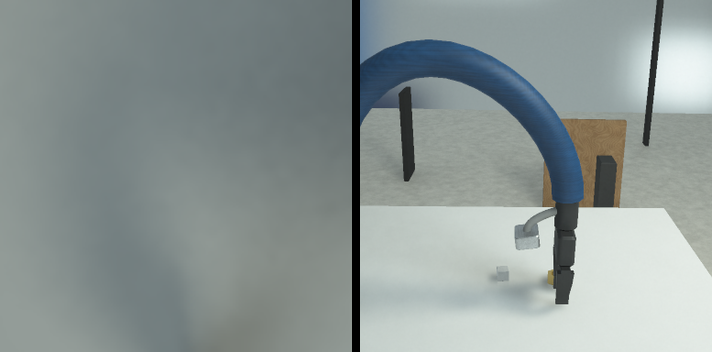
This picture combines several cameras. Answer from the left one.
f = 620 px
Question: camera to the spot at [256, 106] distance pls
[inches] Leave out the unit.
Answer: 4.5

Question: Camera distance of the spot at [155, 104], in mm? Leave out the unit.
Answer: 118

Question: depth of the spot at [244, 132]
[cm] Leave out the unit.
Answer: 11.6

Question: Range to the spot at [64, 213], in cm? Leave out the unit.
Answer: 12.2

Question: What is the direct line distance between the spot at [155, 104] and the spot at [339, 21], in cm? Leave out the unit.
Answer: 3.7

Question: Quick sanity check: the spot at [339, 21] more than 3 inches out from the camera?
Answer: yes

